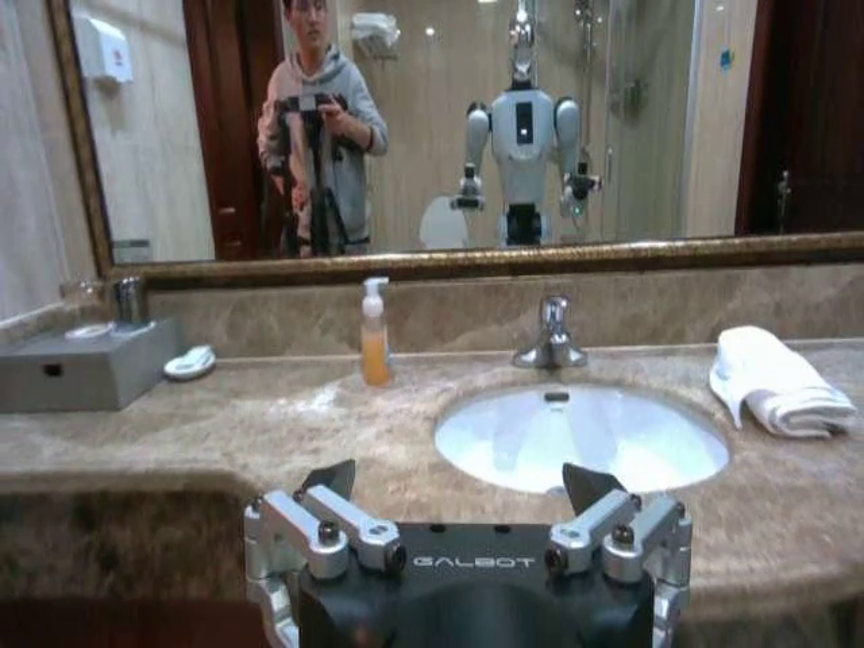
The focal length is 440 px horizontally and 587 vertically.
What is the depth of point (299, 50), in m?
1.650
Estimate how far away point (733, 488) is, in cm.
47.4
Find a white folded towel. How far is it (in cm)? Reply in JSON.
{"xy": [776, 385], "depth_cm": 56.1}
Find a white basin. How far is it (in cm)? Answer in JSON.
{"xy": [581, 440], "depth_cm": 70.3}
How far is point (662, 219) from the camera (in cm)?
227.3
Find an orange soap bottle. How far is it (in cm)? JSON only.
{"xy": [374, 336], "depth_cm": 75.3}
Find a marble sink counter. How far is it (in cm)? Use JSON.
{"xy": [203, 431], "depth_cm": 65.3}
